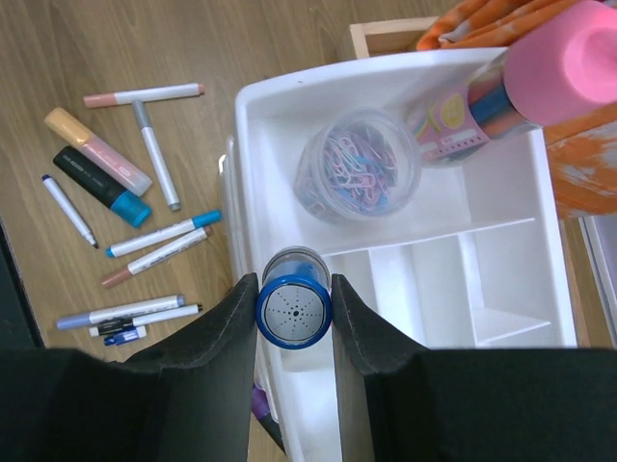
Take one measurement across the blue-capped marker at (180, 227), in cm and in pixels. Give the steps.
Actual size ≈ 12.3 cm
Opposite edges: (107, 253), (221, 214)
Apparent size = sqrt((221 - 107)^2 + (253 - 214)^2) = 120 px
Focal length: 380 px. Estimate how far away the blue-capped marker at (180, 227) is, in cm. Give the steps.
Depth = focal length * actual size / apparent size = 380 * 12.3 / 120 = 39.0 cm
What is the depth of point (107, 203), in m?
0.387
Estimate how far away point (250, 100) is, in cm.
20.7
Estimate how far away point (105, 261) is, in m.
0.396
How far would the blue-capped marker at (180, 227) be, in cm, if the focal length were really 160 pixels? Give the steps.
Depth = focal length * actual size / apparent size = 160 * 12.3 / 120 = 16.4 cm
